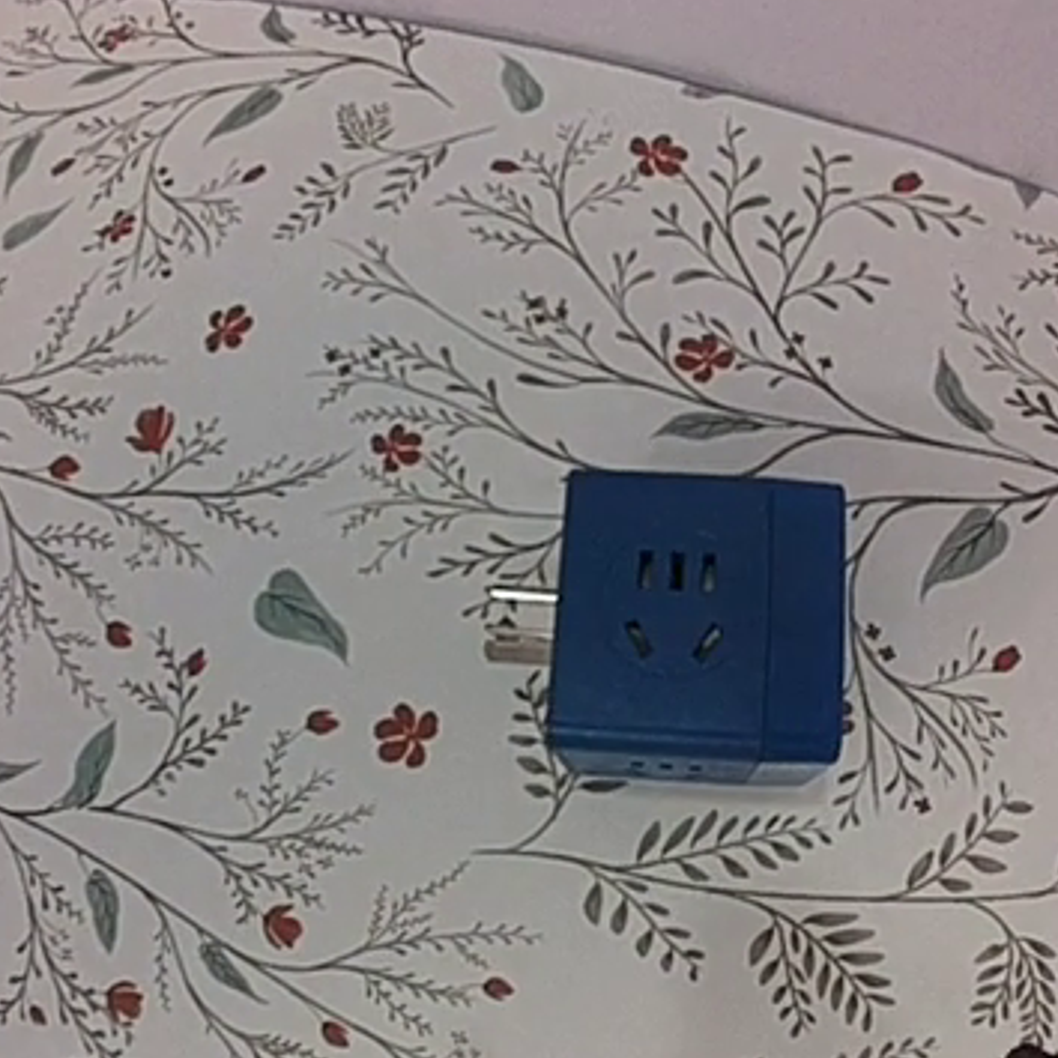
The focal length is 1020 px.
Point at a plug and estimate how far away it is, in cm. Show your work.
Position in the image: (694, 647)
Opposite edges: (558, 620), (845, 636)
Apparent size = √((845 − 558)² + (636 − 620)²) = 287 px
Physical size ≈ 5.7 cm
Distance from the camera = focal length × physical size / apparent size = 1020 × 5.7 / 287 = 20.3 cm
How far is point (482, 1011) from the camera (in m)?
0.240
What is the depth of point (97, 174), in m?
0.332
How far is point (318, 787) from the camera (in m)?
0.260
